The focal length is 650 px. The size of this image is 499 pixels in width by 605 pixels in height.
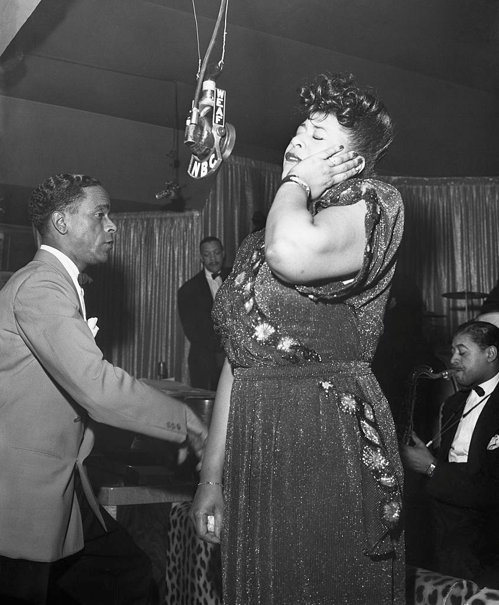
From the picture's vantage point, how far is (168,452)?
2.30 metres

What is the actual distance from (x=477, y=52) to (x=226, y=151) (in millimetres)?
4252

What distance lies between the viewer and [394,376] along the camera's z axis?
20.1 ft

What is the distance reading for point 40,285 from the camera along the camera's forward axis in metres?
1.77

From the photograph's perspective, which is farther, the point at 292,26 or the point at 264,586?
the point at 292,26

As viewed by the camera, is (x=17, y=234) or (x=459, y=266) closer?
(x=17, y=234)

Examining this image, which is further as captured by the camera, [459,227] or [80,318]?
[459,227]

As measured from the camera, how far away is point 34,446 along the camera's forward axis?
5.71 ft

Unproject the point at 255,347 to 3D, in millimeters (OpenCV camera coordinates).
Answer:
(12, 82, 1171)

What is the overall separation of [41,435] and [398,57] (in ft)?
17.7

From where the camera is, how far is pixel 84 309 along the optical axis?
196 centimetres

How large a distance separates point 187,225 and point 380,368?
320 centimetres

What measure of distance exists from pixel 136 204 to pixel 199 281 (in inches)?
56.9

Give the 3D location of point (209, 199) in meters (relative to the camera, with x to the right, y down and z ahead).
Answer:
(-0.49, -1.26, 7.92)

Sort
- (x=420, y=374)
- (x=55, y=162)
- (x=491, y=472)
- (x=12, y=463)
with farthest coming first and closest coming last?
(x=55, y=162) → (x=420, y=374) → (x=491, y=472) → (x=12, y=463)

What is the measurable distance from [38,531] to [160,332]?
6.27 meters

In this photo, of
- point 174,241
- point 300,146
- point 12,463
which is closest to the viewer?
point 300,146

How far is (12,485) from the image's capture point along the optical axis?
170cm

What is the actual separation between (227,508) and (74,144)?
6.22 meters

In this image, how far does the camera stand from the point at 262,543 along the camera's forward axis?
1120 mm

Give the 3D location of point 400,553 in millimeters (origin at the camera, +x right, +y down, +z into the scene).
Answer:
(268, 445, 1146)

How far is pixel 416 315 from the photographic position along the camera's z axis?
27.2 feet

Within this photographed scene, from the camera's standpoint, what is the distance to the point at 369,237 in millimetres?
1114
